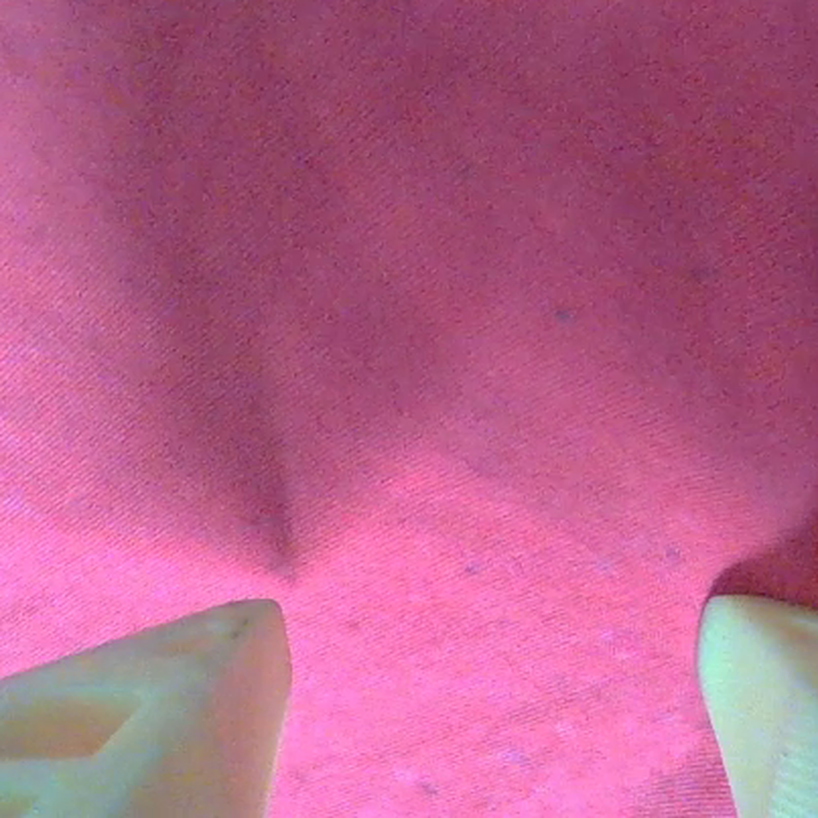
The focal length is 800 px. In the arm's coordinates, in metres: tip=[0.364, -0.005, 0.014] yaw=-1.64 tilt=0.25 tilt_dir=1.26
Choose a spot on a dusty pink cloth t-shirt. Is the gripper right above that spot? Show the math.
Dusty pink cloth t-shirt: at (480, 254)
Going straight down, the gripper lands at: (509, 611)
Gap right in the image ≈ -0.003 m
Gap up in the image ≈ 0.046 m
Image right, in the arm's axes = (cos(yaw), sin(yaw)) = (cos(-1.64), sin(-1.64)) = (-0.069, -0.998)
Image up, in the arm's axes = (-sin(yaw), cos(yaw)) = (0.998, -0.069)
Move = gap right · image right + gap up · image up = -0.003 · (-0.069, -0.998) + 0.046 · (0.998, -0.069) = (0.046, 0.000) m
Goal = tip + move = (0.364, -0.005) + (0.046, 0.000) = (0.410, -0.005) m
Length of the move = √(0.046² + 0.000²) = 0.046 m
Lined up (within 0.02 m)? 0.046 ≥ 0.02, so no
